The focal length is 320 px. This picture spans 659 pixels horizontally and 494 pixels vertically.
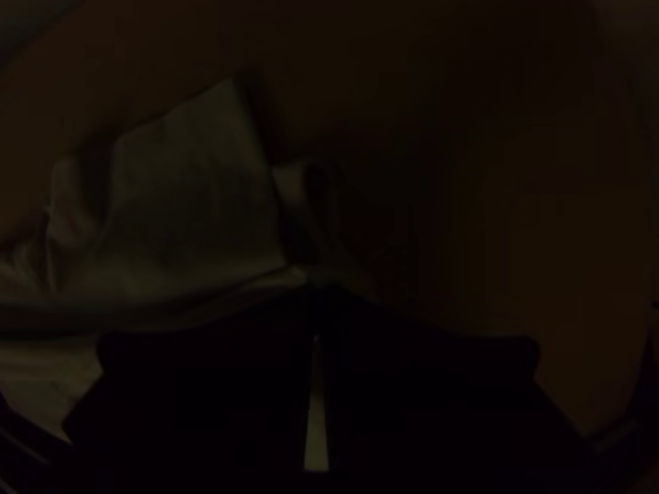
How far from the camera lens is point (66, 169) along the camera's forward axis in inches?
4.74

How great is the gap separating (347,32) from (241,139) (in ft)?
0.309

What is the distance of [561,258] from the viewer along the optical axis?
0.573 feet

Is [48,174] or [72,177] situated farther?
[48,174]

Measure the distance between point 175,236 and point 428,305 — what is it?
5.44 inches

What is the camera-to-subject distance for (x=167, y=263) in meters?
0.125

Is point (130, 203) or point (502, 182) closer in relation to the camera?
point (130, 203)

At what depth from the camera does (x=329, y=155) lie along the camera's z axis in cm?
16.0

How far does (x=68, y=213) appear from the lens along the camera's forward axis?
0.406 ft

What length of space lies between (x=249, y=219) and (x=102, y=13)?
0.689 ft

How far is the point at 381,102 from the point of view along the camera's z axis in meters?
0.157

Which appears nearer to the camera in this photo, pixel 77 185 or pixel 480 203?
pixel 77 185

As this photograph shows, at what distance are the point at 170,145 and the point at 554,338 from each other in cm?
27.4

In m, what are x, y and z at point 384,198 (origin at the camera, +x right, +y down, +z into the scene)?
(0.030, -0.026, 0.165)

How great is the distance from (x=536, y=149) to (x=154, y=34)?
26.1 centimetres

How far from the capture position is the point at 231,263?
0.411 ft

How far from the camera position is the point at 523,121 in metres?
0.161

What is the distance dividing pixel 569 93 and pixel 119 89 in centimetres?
31.4

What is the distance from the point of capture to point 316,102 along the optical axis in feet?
0.512

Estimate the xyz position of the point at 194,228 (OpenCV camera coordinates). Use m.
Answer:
(-0.058, -0.007, 0.128)

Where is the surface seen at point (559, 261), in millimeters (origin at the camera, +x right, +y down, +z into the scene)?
(158, 15, 175)
